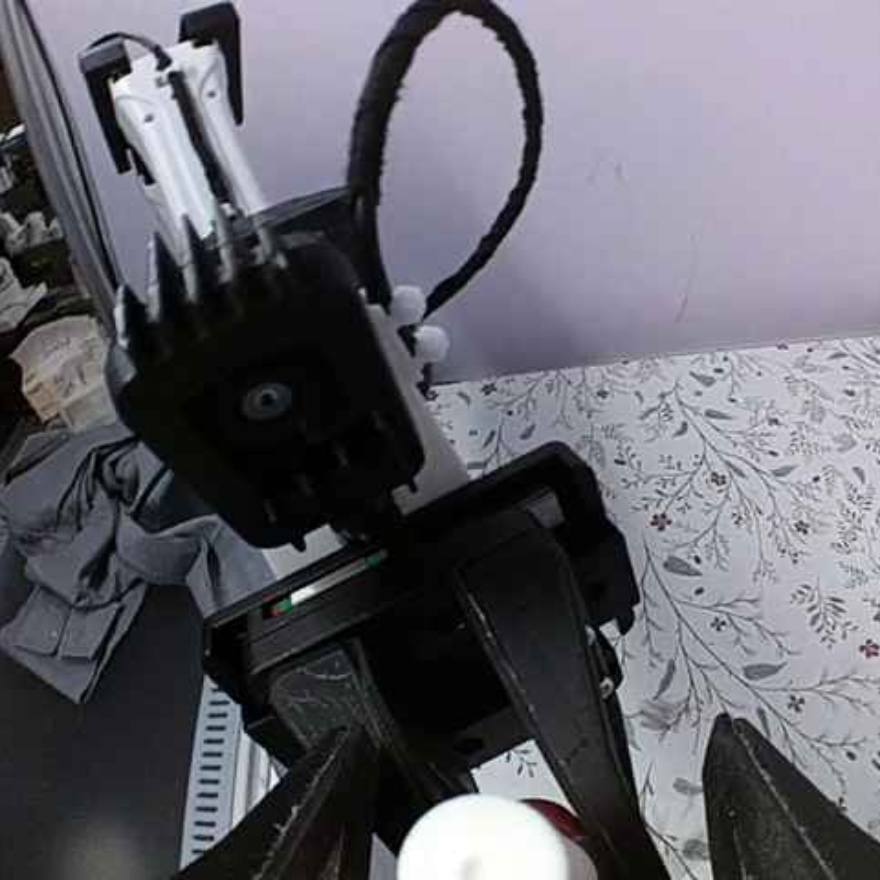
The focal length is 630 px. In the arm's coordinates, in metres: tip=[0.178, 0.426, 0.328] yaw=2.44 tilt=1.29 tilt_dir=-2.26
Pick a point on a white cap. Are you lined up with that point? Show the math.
White cap: pixel (516, 838)
Spot straight below the gripper: (537, 761)
Gap right in the picture ≈ 0.000 m
Gap up in the picture ≈ -0.023 m
Picture right, in the arm's axes = (cos(yaw), sin(yaw)) = (cos(2.44), sin(2.44)) = (-0.764, 0.645)
Picture up, in the arm's axes = (-sin(yaw), cos(yaw)) = (-0.645, -0.764)
Move = gap right · picture right + gap up · picture up = 0.000 · (-0.764, 0.645) + (-0.023) · (-0.645, -0.764) = (0.015, 0.018) m
New position = tip + move = (0.178, 0.426) + (0.015, 0.018) = (0.193, 0.444) m
Distance to move = √(0.015² + 0.018²) = 0.023 m
Lined up (within 0.02 m)? 0.023 ≥ 0.02, so no
